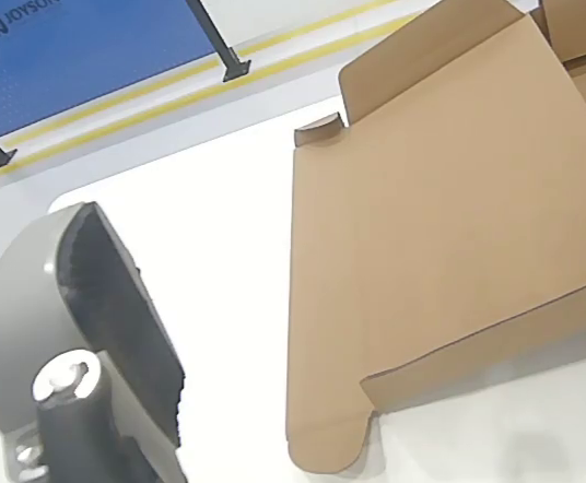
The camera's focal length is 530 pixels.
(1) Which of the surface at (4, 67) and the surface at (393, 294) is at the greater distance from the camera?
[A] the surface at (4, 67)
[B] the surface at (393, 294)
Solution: A
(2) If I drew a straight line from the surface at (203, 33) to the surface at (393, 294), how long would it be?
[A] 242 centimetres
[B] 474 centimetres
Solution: A
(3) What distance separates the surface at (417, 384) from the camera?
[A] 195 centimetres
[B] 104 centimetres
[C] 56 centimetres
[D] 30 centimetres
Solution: D
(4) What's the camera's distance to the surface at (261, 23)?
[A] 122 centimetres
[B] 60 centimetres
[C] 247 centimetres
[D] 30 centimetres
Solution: C
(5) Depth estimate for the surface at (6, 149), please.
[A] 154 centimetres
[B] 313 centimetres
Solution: B
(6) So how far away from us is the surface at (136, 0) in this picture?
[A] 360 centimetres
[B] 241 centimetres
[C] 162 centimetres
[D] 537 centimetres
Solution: B
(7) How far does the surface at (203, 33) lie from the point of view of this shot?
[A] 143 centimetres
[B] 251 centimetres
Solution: B
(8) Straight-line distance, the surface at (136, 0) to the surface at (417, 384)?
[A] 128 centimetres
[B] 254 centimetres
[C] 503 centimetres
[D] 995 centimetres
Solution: B
